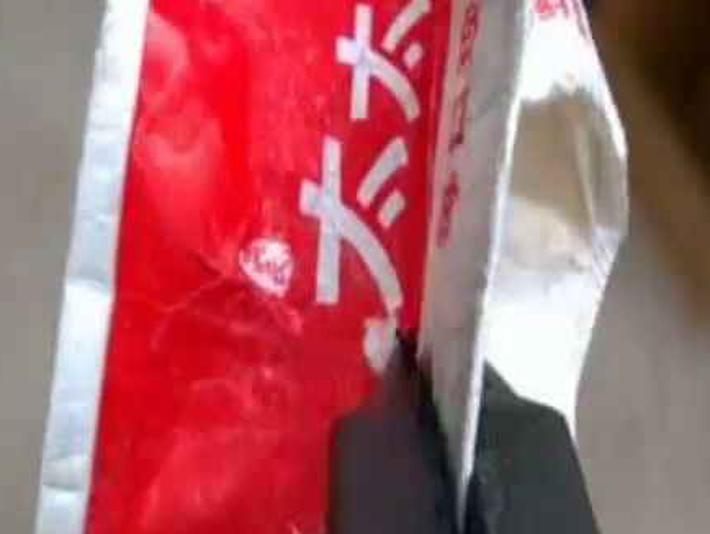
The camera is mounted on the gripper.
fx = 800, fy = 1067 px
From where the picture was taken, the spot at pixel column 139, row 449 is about 14 cm away.
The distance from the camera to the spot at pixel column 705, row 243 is 106 cm.
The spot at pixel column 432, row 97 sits 15 cm from the camera.
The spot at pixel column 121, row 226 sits 14 cm from the camera.
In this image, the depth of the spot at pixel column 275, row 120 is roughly 15 cm.
